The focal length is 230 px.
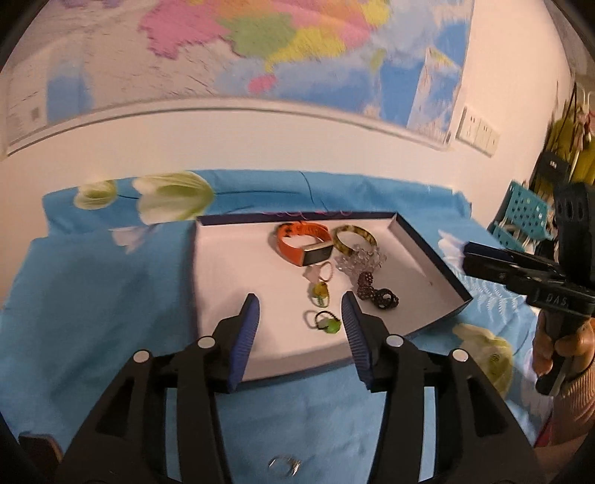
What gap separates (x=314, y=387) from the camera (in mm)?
152

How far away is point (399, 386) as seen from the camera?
0.053 m

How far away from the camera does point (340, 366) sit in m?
0.157

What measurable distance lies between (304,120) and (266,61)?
4.32 inches

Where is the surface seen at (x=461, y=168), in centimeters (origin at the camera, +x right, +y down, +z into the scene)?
(43.7, -19.3, 48.1)

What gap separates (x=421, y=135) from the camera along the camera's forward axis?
383mm

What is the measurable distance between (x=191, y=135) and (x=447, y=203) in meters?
0.592

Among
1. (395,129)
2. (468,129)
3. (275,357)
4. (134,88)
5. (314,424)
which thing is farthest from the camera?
(468,129)

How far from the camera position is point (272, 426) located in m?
0.121

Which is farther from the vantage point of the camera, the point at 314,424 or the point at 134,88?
the point at 134,88

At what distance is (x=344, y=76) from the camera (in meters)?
0.276

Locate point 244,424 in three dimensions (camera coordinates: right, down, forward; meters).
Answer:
(-0.038, 0.129, 0.118)

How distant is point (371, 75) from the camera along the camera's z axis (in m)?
0.282

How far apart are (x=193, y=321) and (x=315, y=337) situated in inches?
4.05

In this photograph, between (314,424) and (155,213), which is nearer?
(314,424)

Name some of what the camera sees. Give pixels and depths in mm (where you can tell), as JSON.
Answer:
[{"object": "blue flower-printed cloth", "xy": [93, 298]}, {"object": "green stone", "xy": [325, 322], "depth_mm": 199}, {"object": "clear crystal bracelet", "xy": [363, 260]}, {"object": "orange-strapped smartwatch", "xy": [303, 243]}, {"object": "mottled green-and-yellow bangle", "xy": [355, 238]}]

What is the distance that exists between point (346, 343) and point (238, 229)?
0.174 metres

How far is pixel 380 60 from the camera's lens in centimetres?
26.5
